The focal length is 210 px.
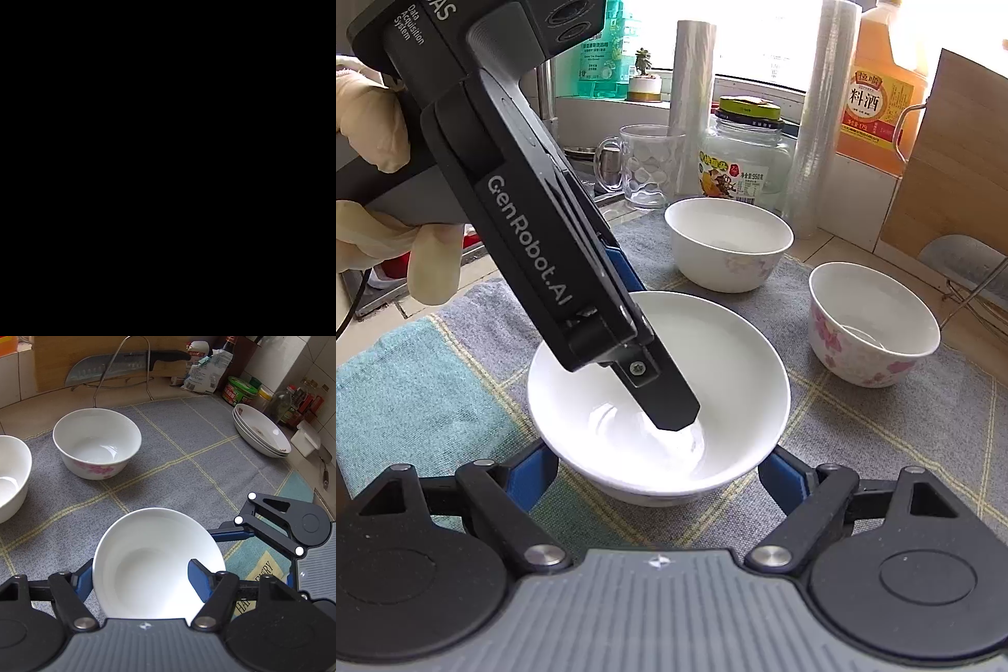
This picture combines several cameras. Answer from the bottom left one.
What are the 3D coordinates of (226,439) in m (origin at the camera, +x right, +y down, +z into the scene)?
(0.130, -0.141, 0.425)

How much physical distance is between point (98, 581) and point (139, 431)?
0.630 feet

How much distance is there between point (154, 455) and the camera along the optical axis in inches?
12.23

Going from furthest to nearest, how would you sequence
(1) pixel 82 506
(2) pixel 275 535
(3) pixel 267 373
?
(3) pixel 267 373 > (1) pixel 82 506 > (2) pixel 275 535

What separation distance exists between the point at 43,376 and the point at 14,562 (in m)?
0.264

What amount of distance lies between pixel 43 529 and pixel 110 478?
4.34 inches

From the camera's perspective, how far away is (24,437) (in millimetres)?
245

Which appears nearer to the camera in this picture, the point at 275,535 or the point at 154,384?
the point at 275,535

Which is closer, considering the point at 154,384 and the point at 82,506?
the point at 82,506

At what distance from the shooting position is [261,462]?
0.432 m

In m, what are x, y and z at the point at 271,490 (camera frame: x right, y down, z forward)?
(0.216, -0.030, 0.387)

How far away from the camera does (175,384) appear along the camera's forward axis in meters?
0.497

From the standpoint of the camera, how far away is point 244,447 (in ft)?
1.442

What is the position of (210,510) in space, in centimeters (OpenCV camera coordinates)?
(6.1, 0.9, 29.2)

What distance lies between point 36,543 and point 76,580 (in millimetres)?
118

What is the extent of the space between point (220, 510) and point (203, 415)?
264 mm

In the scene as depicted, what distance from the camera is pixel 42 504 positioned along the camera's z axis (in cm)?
20.0

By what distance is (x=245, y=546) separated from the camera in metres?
0.280

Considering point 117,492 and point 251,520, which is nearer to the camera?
point 251,520

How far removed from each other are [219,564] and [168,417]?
0.322m

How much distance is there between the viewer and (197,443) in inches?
14.67

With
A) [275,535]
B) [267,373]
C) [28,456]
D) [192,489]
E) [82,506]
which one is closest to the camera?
[275,535]

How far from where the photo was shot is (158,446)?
325 millimetres
